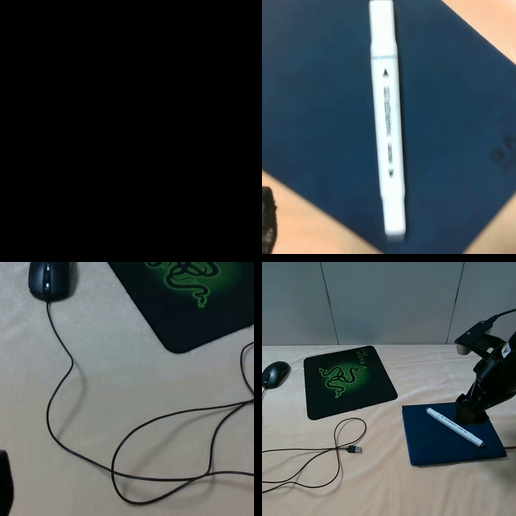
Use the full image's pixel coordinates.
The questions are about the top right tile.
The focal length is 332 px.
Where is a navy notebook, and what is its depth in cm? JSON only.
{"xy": [304, 100], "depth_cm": 20.5}
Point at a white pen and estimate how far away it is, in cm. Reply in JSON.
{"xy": [387, 117], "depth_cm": 19.1}
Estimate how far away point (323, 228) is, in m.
0.234
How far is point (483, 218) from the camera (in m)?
0.225
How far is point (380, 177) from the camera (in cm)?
20.4
